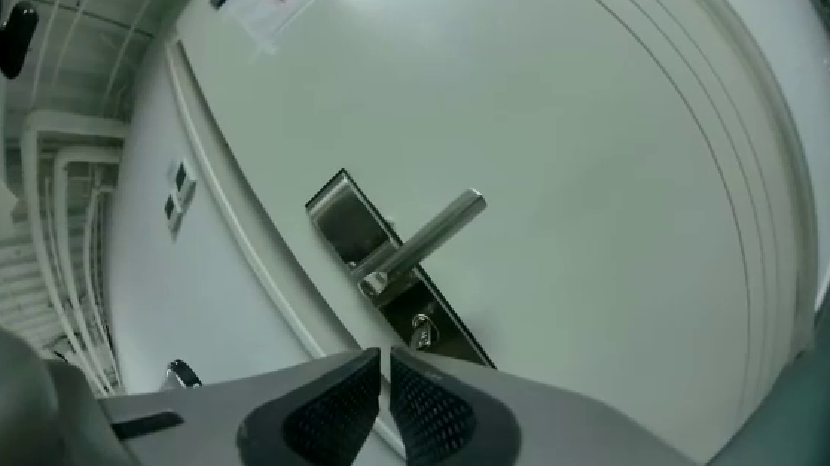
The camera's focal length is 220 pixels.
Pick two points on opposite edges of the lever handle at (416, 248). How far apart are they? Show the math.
True size ≈ 13.1 cm
Endpoints: (363, 293), (481, 194)
Size in the image = sqrt((481 - 363)^2 + (293 - 194)^2) = 154 px
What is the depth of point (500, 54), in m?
0.199
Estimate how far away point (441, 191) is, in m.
0.234
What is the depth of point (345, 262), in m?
0.263
